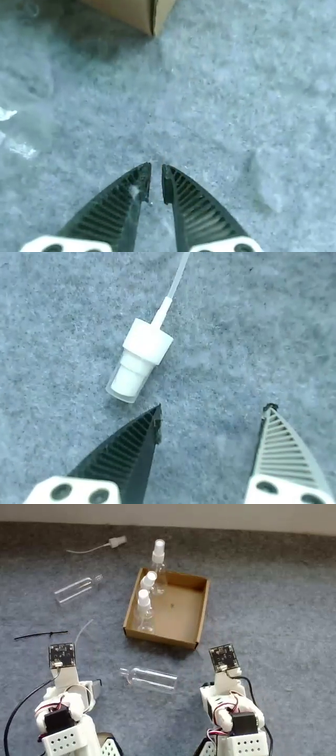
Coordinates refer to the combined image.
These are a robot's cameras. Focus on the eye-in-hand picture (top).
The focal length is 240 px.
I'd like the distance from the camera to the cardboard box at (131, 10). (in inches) 4.9
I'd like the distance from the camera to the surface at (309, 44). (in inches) 5.8
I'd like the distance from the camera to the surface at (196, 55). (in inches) 5.6
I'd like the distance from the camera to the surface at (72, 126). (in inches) 5.3
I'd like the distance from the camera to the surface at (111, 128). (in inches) 5.3
